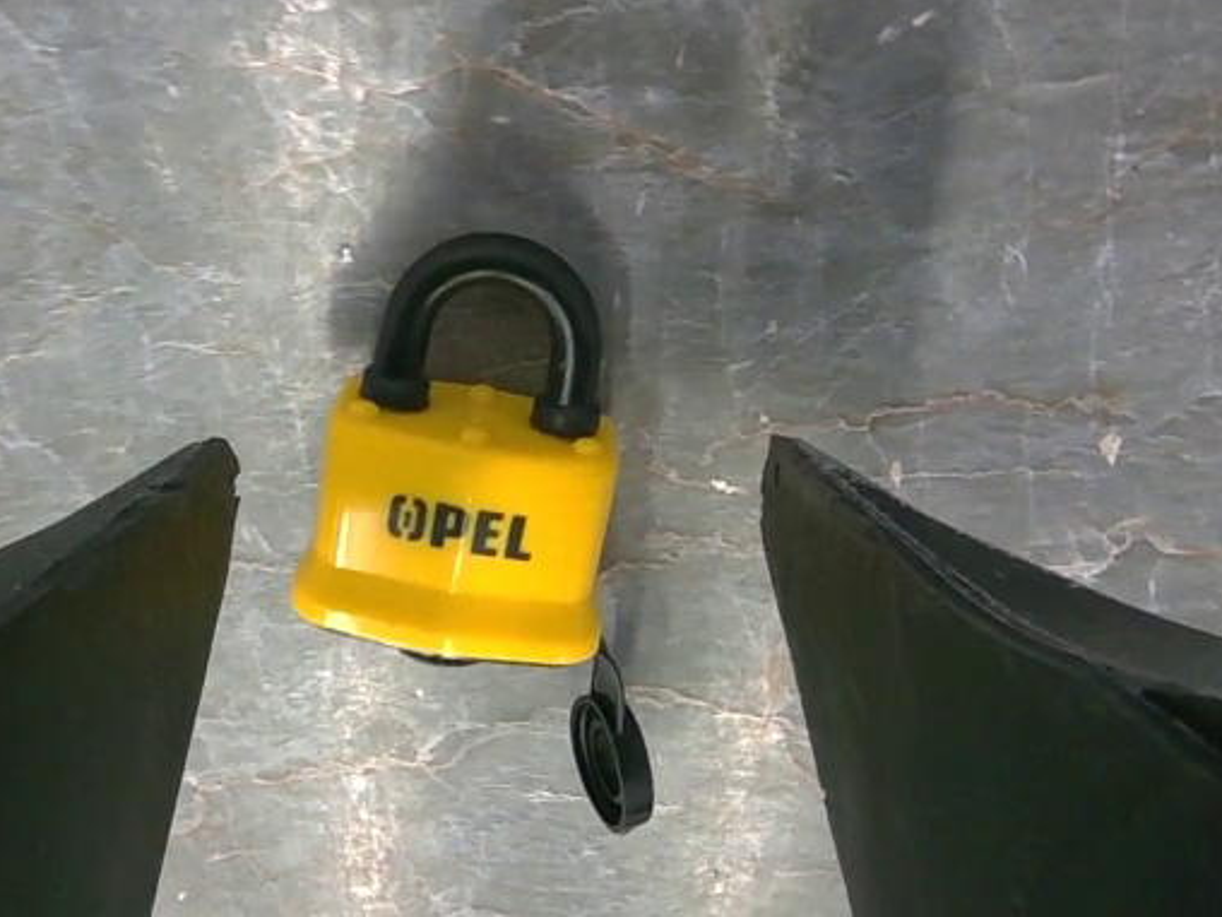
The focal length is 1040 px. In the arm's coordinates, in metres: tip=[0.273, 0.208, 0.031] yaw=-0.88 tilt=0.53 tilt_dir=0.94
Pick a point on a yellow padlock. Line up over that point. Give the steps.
Yellow padlock: at (465, 521)
Spot straight below the gripper: (498, 458)
Gap right in the picture ≈ -0.004 m
Gap up in the picture ≈ -0.010 m
Picture right, in the arm's axes = (cos(yaw), sin(yaw)) = (cos(-0.88), sin(-0.88)) = (0.637, -0.771)
Picture up, in the arm's axes = (-sin(yaw), cos(yaw)) = (0.771, 0.637)
Move = gap right × picture right + gap up × picture up = -0.004 × (0.637, -0.771) + (-0.010) × (0.771, 0.637) = (-0.010, -0.003) m
New position = tip + move = (0.273, 0.208) + (-0.010, -0.003) = (0.263, 0.205) m
Distance to move = √((-0.010)² + (-0.003)²) = 0.010 m
Lined up before the move (within 0.02 m)? 0.010 < 0.02, so yes
